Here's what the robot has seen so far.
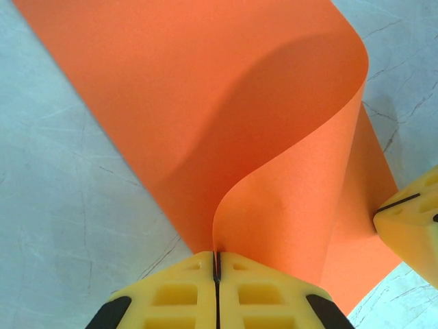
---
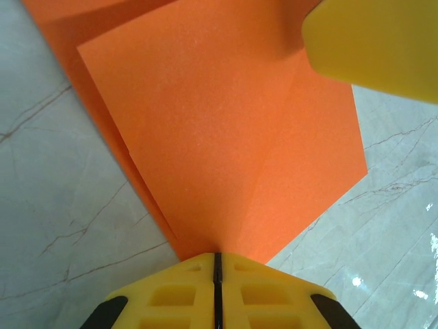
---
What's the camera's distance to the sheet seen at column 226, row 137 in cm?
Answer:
9
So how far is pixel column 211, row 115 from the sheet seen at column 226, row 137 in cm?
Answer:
1
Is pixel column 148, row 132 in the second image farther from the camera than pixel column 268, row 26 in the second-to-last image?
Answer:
No.
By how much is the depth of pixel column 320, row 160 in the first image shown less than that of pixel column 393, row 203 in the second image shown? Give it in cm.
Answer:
3
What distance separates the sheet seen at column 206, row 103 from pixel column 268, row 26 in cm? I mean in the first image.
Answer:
4
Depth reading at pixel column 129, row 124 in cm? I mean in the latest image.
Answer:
7
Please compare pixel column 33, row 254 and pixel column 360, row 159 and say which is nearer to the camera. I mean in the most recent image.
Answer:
pixel column 33, row 254
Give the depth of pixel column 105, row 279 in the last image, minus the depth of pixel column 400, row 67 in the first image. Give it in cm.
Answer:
-4
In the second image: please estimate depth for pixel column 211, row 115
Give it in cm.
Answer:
8
